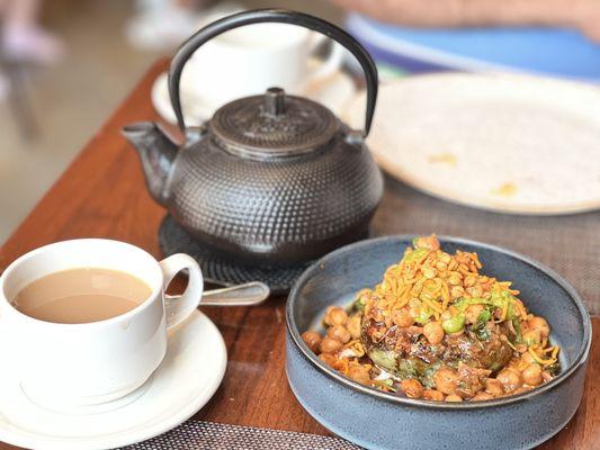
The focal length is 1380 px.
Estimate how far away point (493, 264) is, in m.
0.806
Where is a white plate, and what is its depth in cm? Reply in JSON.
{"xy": [205, 109], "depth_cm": 105.1}
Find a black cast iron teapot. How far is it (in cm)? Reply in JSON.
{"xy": [265, 164], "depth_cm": 83.0}
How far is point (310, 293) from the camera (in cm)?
80.3
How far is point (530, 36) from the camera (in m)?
1.298
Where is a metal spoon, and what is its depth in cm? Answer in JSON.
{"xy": [235, 295], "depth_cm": 83.1}
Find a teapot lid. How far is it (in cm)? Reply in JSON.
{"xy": [272, 125], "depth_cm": 84.3}
